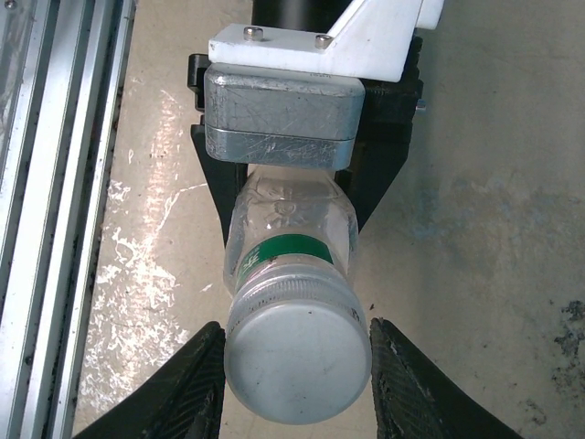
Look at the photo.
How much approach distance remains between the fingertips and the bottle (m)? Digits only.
0.030
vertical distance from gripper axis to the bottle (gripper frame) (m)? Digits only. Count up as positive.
0.012
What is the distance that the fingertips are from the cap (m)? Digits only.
0.006
